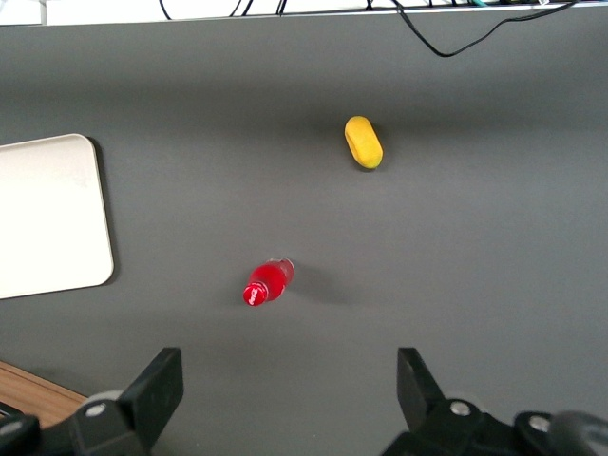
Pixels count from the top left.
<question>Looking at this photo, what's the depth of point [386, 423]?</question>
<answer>Approximately 65.8 cm.</answer>
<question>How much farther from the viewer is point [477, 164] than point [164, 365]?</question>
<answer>48.8 cm behind.</answer>
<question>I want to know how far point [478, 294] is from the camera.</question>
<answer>62.5 cm from the camera.</answer>
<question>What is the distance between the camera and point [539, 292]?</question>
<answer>Its depth is about 61.9 cm.</answer>
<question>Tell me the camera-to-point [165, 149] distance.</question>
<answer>Maybe 65.6 cm.</answer>
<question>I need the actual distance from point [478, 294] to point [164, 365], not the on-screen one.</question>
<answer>60.0 cm or so.</answer>
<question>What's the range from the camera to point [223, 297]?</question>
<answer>66.0 cm.</answer>
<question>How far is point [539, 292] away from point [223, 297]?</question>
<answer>Approximately 52.7 cm.</answer>
